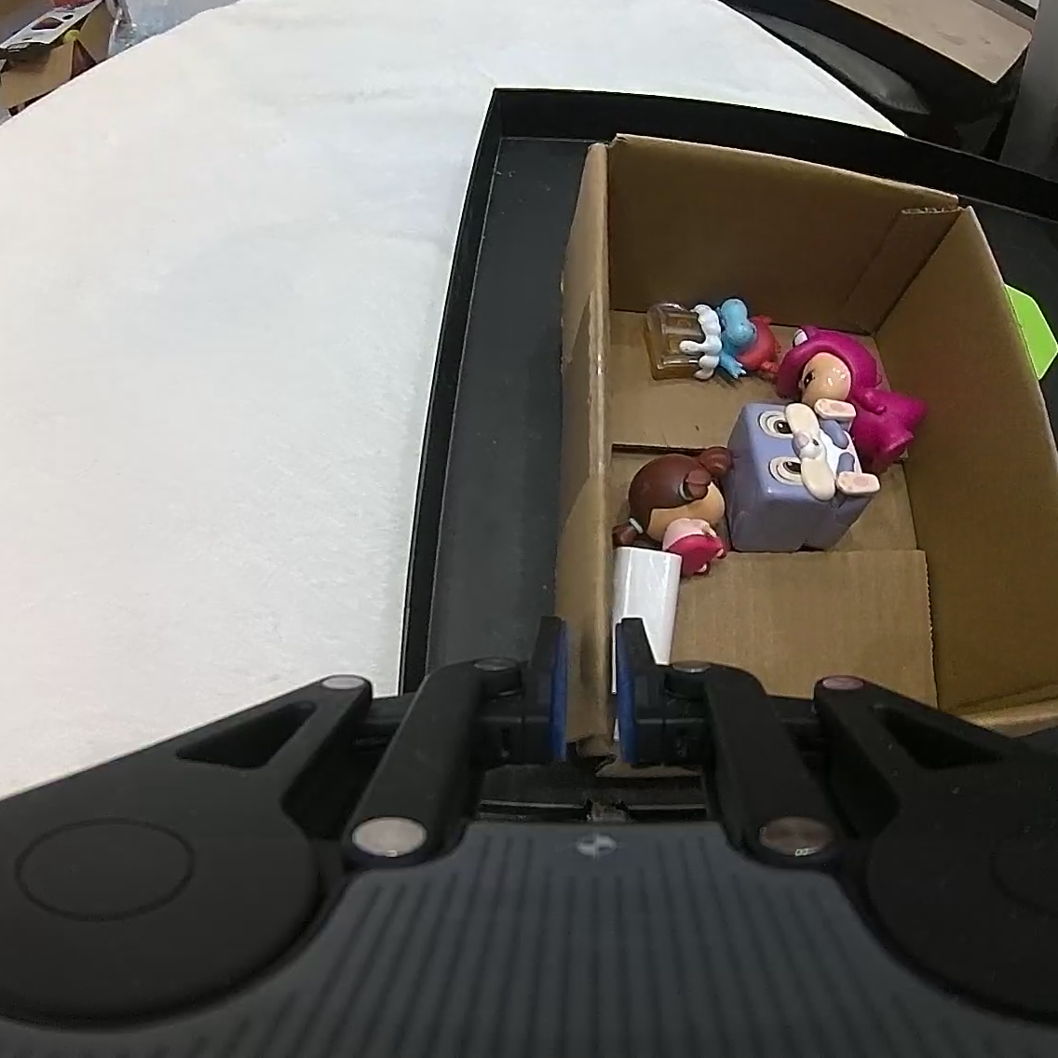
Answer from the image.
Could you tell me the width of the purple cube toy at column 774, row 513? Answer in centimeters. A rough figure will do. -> around 5 centimeters
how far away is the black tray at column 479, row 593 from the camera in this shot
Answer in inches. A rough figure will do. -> around 10 inches
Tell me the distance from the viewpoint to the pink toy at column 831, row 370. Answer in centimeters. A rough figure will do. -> around 26 centimeters
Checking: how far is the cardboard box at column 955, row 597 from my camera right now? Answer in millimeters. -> around 234 millimeters
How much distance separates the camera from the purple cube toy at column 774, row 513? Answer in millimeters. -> around 236 millimeters
